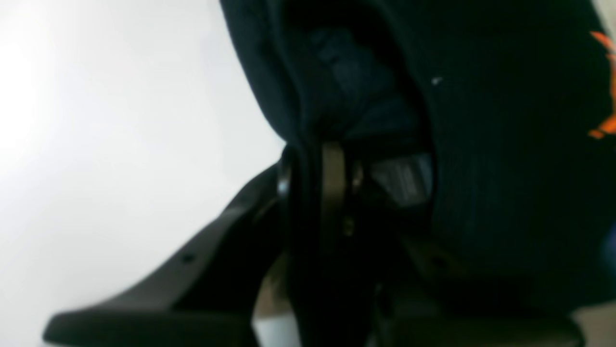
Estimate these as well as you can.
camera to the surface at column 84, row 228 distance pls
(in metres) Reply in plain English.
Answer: Seen from the camera, the surface at column 84, row 228 lies at a depth of 0.09 m.
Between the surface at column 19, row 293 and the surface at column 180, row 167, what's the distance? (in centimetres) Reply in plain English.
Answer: The vector from the surface at column 19, row 293 to the surface at column 180, row 167 has a length of 7 cm.
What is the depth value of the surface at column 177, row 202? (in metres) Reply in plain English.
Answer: From where the picture was taken, the surface at column 177, row 202 is about 0.10 m away.
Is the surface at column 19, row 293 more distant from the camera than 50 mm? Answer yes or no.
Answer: yes
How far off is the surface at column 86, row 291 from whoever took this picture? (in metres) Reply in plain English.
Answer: The depth of the surface at column 86, row 291 is 0.10 m.
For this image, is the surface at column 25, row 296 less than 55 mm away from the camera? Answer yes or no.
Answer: no
